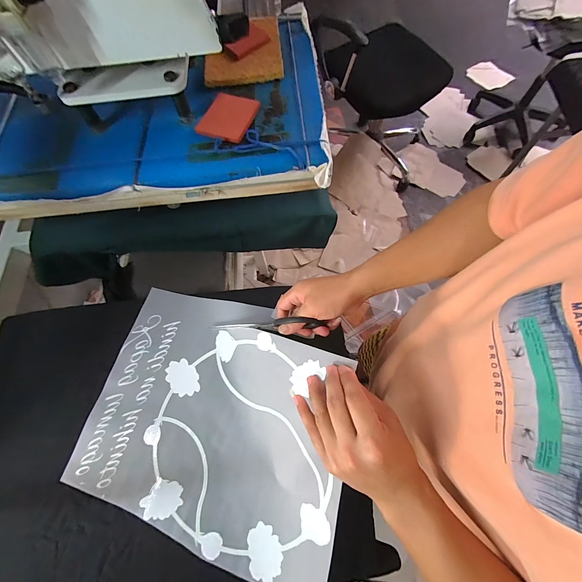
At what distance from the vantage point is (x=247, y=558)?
1.138 ft

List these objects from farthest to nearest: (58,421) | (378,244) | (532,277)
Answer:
(378,244), (58,421), (532,277)

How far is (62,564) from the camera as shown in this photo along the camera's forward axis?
13.87 inches

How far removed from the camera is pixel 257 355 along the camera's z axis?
16.16 inches

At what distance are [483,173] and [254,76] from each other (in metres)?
1.810

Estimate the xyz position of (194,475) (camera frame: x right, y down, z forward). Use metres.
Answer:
(-0.133, 0.254, 0.386)

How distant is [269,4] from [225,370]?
180.8cm

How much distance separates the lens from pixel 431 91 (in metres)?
1.344

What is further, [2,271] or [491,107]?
[491,107]

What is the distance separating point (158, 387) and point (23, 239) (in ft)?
2.023

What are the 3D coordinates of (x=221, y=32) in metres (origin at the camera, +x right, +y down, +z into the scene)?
(-0.091, -0.339, 0.374)

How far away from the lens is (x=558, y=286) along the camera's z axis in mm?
184

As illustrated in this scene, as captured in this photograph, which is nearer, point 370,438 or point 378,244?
point 370,438

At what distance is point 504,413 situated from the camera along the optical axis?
0.215m

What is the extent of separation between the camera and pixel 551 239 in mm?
203

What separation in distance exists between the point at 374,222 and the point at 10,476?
1.627 m

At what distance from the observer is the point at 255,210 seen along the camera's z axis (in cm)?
55.4

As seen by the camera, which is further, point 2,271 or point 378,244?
point 378,244

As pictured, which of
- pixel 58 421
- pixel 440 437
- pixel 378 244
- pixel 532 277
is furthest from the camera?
pixel 378 244

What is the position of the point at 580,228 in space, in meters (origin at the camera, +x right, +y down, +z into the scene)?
(0.188, -0.041, 0.186)

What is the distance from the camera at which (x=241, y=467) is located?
37.7 cm

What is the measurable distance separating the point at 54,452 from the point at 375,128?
1.985m

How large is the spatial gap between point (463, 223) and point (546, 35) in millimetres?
1724
